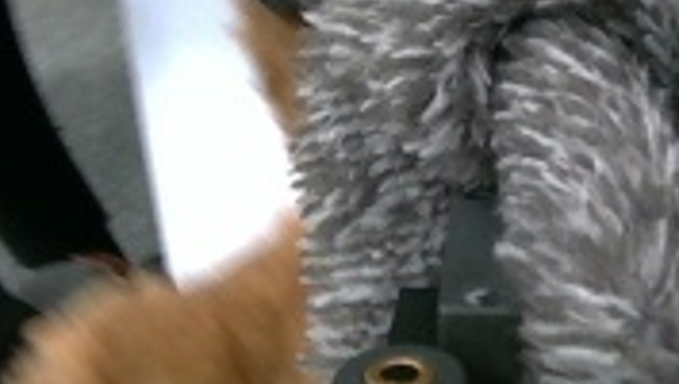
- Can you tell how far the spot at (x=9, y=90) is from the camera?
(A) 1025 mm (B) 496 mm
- B
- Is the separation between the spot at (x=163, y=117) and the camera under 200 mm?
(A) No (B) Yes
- A
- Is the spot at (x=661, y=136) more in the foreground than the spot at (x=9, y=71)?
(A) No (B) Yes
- B
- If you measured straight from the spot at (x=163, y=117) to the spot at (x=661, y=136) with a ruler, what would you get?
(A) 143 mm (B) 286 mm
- B
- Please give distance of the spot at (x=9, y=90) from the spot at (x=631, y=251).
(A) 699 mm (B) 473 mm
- B
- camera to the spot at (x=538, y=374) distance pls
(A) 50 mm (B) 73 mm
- B
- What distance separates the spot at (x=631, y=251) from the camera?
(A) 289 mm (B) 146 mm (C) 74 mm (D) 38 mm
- C
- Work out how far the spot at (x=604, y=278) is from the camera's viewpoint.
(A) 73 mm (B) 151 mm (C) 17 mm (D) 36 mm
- A
